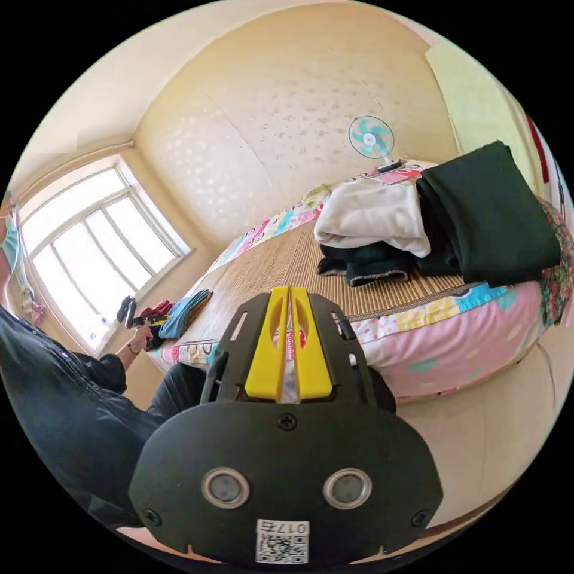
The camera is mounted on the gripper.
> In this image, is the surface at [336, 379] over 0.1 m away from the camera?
no
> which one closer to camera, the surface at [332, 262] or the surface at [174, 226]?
the surface at [332, 262]
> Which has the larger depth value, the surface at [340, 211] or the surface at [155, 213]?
the surface at [155, 213]
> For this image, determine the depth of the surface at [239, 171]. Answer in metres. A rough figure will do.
about 1.42 m
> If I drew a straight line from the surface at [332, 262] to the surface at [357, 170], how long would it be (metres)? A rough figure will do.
about 1.36 m
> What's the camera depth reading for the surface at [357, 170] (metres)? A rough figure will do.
about 1.19 m
